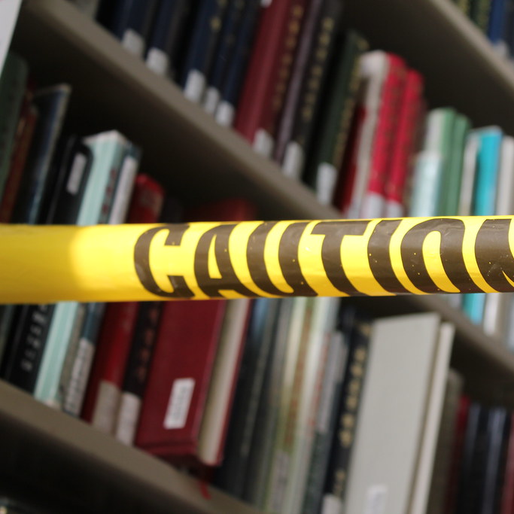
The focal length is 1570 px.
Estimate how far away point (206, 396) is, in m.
1.621
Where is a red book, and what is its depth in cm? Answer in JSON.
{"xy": [186, 363], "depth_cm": 162.0}
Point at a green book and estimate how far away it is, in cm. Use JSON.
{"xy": [335, 118], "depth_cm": 186.0}
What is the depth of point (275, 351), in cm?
172.8
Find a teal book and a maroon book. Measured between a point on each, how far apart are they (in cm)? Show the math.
Teal book: at (88, 216), depth ≈ 157.5 cm
Maroon book: at (120, 326), depth ≈ 160.5 cm
Gap across the image ≈ 11.5 cm
Depth gap = 160.5 - 157.5 = 3.0 cm
Distance = √(gap across the image² + depth gap²) = √(11.5² + 3.0²) = 11.9 cm
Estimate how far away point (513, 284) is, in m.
1.176
